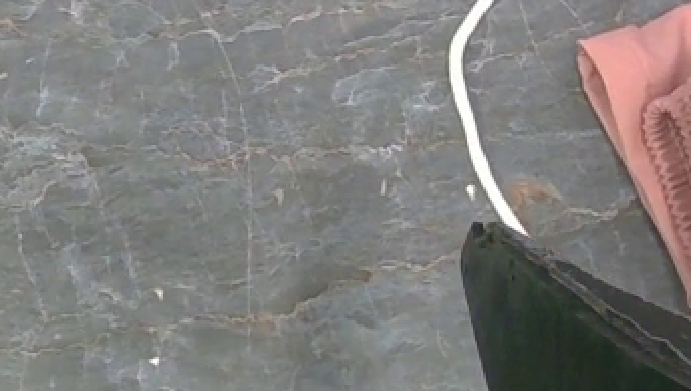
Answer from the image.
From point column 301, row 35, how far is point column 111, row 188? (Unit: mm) They're about 98 mm apart.
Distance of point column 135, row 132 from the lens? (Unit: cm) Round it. Somewhere near 33 cm.
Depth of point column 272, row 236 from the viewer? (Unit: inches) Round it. Looks like 13 in.
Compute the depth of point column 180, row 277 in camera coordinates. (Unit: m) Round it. The depth is 0.32 m.
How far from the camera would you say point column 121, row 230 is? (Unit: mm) 321 mm.
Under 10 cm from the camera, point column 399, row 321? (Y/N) N
